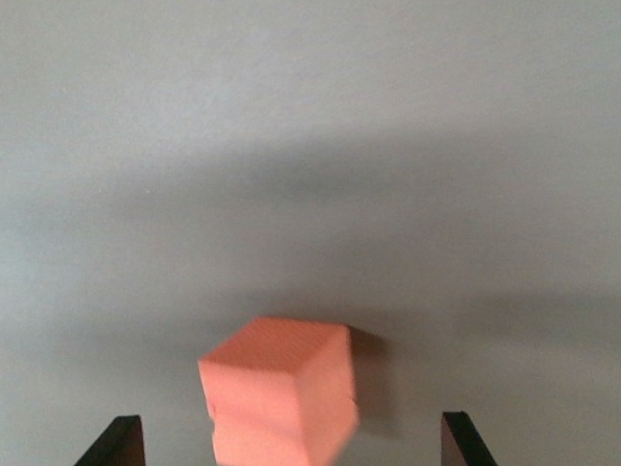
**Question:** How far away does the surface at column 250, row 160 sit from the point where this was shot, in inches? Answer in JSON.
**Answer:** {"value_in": 11.4}

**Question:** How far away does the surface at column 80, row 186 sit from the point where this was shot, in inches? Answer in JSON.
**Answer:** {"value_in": 14.0}

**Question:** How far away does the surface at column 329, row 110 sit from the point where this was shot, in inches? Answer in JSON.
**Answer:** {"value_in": 10.3}

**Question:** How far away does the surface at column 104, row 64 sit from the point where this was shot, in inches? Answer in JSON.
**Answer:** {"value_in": 12.6}

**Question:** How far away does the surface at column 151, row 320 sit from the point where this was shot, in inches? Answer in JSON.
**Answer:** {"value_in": 14.1}

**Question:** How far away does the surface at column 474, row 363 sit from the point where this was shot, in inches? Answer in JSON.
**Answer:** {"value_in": 10.3}

